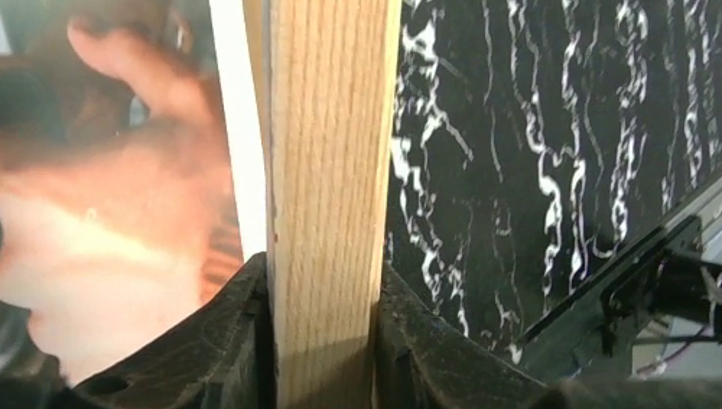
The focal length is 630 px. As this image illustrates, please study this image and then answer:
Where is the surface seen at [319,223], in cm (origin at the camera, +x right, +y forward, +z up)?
(-0.6, 9.6, -0.3)

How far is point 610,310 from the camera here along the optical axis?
58.2 centimetres

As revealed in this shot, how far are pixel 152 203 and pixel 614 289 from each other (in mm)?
457

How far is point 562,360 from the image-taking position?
0.55 metres

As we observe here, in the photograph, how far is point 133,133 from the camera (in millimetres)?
254

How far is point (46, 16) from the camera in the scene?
0.738ft

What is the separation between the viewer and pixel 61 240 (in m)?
0.24

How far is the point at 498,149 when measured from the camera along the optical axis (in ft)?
1.42

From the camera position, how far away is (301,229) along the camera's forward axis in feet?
0.31

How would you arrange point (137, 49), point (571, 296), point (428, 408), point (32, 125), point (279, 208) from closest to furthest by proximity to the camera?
point (428, 408)
point (279, 208)
point (32, 125)
point (137, 49)
point (571, 296)

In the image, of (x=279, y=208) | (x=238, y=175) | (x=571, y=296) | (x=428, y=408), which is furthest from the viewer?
(x=571, y=296)

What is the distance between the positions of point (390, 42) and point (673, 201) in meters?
0.64

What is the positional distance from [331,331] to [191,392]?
0.04 meters

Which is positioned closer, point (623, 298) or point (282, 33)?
point (282, 33)

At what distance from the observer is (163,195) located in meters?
0.27

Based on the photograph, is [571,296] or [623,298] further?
[623,298]

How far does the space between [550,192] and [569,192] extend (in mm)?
29

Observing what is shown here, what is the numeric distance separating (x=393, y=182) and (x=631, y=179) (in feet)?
1.01

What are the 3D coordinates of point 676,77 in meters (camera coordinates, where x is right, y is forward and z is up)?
(0.302, 0.608, 0.122)

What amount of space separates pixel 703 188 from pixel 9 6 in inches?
27.33

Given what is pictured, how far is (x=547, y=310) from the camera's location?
51.2 centimetres

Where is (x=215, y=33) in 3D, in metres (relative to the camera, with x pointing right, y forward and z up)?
(-0.064, 0.271, 0.075)
